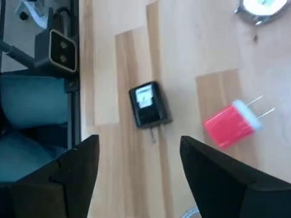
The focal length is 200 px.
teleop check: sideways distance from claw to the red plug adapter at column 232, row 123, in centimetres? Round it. 7 cm right
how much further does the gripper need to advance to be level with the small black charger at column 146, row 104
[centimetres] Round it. 8 cm
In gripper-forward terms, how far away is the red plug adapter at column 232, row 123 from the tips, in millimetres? 43 mm
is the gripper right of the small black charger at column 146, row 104 no
